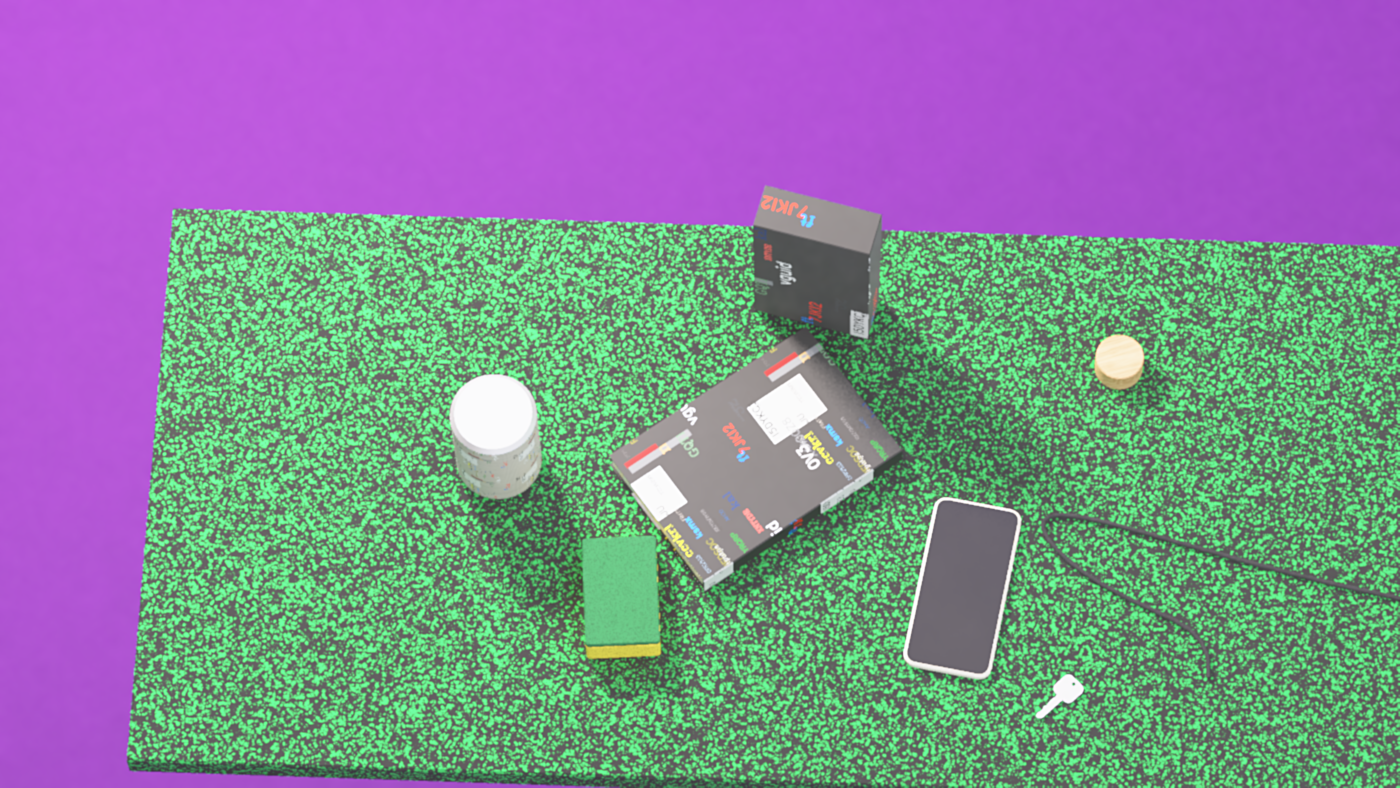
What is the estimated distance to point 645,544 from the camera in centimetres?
486.2

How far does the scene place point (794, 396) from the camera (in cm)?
492.7

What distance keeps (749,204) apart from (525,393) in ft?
3.290

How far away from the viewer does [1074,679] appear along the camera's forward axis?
4842 millimetres

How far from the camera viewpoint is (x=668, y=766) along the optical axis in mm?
4821

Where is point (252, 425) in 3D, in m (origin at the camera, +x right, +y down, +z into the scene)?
(-0.391, 0.027, 4.948)

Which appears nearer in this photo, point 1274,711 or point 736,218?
point 1274,711

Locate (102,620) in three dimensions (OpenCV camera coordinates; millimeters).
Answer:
(-594, 225, 5635)

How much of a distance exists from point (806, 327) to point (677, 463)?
0.558 ft

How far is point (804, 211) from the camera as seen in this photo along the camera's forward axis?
482.1 centimetres

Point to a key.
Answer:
(1063, 694)

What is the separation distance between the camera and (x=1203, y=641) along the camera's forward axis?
4.853 meters

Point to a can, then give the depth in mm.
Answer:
(496, 436), 4821 mm

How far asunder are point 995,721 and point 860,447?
10.61 inches

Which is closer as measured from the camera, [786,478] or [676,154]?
[786,478]

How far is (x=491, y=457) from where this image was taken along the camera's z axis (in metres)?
4.825

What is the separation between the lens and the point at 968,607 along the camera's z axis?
15.956 feet

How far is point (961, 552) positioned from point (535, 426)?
1.262 ft

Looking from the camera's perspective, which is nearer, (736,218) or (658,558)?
(658,558)
